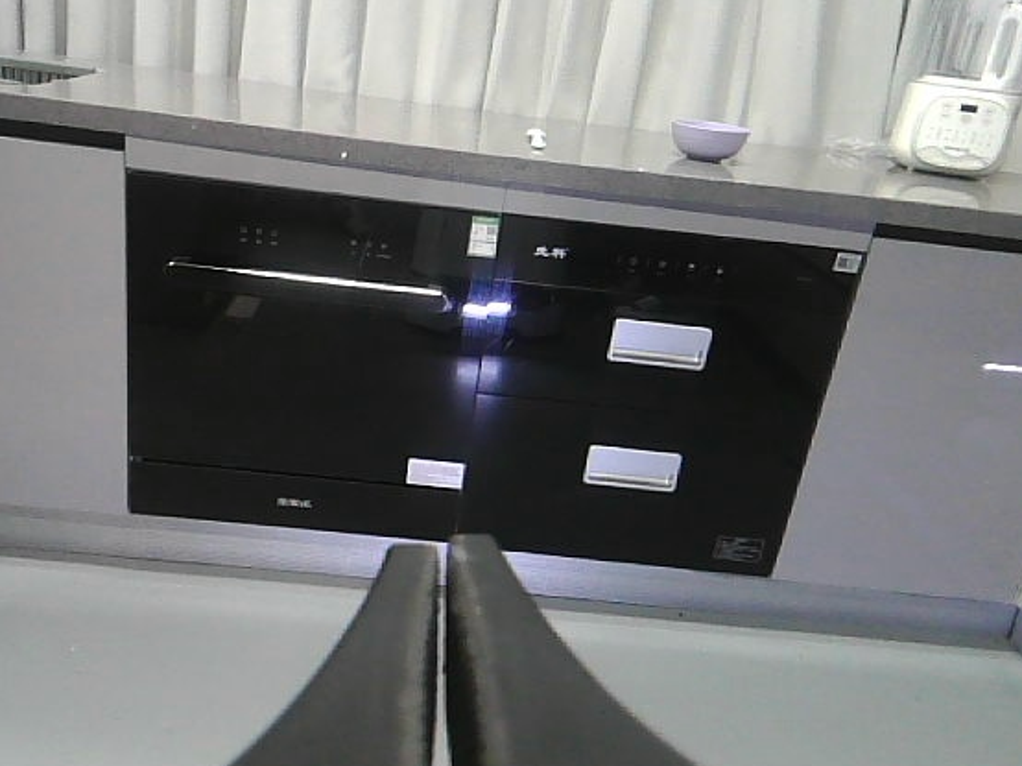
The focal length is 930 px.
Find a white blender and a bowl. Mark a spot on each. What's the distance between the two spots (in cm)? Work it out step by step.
White blender: pixel (956, 122), depth ≈ 171.4 cm
Bowl: pixel (705, 141), depth ≈ 159.9 cm
Offset in the image plane ≈ 49.4 cm
Depth offset = 171.4 - 159.9 = 11.5 cm
Distance = √(offset in the image plane² + depth offset²) = √(49.4² + 11.5²) = 50.7 cm
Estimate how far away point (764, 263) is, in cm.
146.3
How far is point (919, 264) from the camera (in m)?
1.45
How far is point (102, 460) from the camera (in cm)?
161.7
